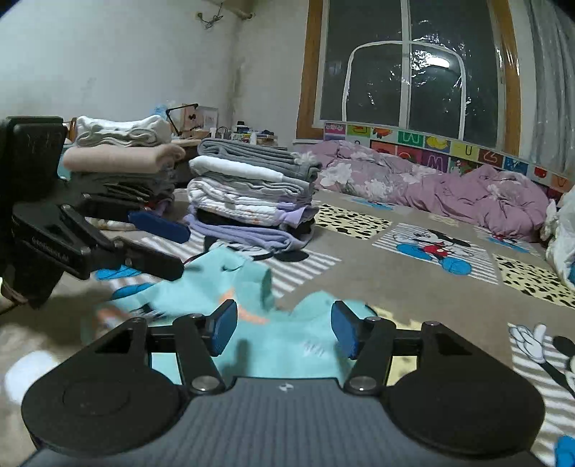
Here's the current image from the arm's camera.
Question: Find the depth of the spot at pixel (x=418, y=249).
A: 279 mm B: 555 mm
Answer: B: 555 mm

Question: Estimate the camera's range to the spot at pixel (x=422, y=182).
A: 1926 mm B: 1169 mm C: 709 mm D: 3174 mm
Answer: B: 1169 mm

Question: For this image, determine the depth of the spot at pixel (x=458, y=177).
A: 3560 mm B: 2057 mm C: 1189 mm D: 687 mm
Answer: C: 1189 mm

